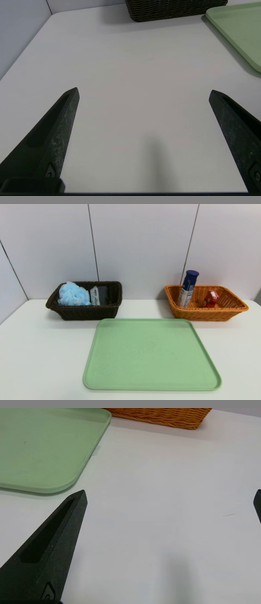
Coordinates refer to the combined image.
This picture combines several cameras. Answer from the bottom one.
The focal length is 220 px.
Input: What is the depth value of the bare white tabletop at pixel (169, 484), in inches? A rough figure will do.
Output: It's about 12 inches away.
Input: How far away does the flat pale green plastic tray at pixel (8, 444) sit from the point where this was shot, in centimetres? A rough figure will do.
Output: The depth is 34 centimetres.
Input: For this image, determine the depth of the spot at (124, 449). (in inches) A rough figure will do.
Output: Estimated at 14 inches.
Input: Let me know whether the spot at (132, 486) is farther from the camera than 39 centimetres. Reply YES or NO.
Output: NO
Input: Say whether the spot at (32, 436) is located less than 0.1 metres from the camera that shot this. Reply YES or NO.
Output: NO
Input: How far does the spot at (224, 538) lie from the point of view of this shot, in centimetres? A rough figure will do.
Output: About 24 centimetres from the camera.
